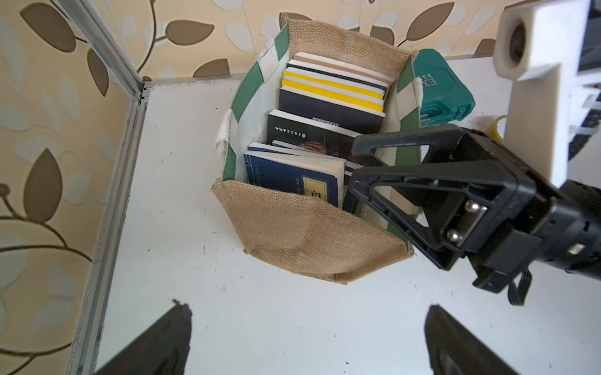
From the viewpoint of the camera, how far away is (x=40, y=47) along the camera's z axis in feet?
1.29

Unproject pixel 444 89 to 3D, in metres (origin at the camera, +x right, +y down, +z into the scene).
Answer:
(0.325, -0.206, 0.516)

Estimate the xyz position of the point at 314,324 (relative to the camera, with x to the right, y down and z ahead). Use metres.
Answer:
(0.022, 0.202, 0.374)

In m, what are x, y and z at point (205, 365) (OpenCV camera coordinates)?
(-0.139, 0.245, 0.355)

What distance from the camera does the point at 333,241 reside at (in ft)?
0.83

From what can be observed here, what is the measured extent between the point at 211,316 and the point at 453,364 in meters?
0.38

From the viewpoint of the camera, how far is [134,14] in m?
0.50

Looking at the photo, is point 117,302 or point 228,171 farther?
point 117,302

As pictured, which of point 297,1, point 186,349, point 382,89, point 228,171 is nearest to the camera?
point 186,349

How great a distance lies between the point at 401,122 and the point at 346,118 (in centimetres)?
7.1

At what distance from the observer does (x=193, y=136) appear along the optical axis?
532mm

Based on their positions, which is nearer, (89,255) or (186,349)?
(186,349)

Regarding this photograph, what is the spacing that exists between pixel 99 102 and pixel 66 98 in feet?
0.28

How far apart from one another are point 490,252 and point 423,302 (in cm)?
29.8

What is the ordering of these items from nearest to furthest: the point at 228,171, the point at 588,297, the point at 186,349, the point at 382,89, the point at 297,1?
the point at 186,349
the point at 228,171
the point at 382,89
the point at 588,297
the point at 297,1

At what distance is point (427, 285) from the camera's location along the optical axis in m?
0.40

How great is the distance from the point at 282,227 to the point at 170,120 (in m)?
0.44

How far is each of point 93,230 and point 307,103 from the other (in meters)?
0.47

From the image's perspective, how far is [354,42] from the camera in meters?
0.32

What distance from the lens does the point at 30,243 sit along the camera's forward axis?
1.165 feet

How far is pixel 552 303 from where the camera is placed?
38.0 centimetres

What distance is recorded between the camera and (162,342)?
0.08 meters

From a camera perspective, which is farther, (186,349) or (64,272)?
(64,272)
